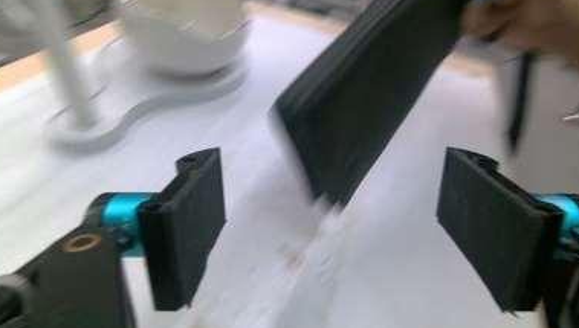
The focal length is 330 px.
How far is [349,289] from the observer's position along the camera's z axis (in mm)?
226

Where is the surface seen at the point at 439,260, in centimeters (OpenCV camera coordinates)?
(11.6, 7.4, 25.1)

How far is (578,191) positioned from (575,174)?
0.355 ft

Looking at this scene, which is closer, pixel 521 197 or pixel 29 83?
pixel 521 197

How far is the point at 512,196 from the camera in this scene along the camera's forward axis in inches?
2.98

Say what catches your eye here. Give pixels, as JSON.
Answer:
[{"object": "wallet", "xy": [368, 81]}]

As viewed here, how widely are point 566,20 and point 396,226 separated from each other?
0.253 meters

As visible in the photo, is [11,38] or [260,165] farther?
[11,38]

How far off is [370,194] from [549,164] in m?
1.522

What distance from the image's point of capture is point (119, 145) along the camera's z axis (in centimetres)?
30.2

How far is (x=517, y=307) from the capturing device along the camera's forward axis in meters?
0.074

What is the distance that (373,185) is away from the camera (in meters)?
0.301

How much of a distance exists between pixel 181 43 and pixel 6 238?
0.683 feet

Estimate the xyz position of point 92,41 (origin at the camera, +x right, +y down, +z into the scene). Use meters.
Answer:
(-0.269, -0.167, 0.462)

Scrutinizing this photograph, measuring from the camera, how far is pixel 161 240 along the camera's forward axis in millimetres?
74

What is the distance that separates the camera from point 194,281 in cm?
8.4

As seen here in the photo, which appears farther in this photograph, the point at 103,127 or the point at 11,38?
the point at 11,38

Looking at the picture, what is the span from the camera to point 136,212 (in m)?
0.073
